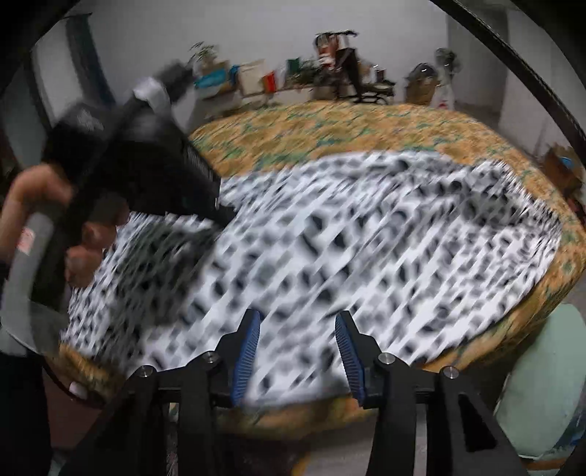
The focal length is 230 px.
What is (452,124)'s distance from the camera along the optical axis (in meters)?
0.34

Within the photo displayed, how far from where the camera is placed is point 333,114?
0.37 metres

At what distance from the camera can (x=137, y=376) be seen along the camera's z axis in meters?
0.06

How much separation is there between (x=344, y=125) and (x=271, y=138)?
12.8 centimetres

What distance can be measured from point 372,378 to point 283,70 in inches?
100.96

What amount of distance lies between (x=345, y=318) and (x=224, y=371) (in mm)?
57

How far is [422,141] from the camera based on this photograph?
28.7 cm

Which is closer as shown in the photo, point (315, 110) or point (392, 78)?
point (315, 110)

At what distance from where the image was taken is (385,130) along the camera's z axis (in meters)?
0.32

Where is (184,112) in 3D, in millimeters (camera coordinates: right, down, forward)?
(-1327, -1713, 2090)

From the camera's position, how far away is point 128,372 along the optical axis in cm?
12.5

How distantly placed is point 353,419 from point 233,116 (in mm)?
548

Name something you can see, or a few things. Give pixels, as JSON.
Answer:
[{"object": "pale green cushion", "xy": [542, 384]}, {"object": "garment", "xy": [367, 237]}]

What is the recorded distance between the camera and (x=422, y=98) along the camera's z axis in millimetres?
1988

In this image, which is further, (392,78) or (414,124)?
(392,78)

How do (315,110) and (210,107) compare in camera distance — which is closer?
(315,110)

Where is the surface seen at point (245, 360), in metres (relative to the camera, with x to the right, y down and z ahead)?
(-0.021, 0.045, 0.086)

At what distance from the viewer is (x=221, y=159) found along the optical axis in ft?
0.98
